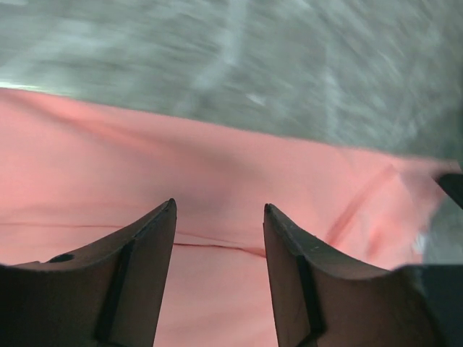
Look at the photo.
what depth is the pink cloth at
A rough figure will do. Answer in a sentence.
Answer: The pink cloth sits 19 centimetres from the camera.
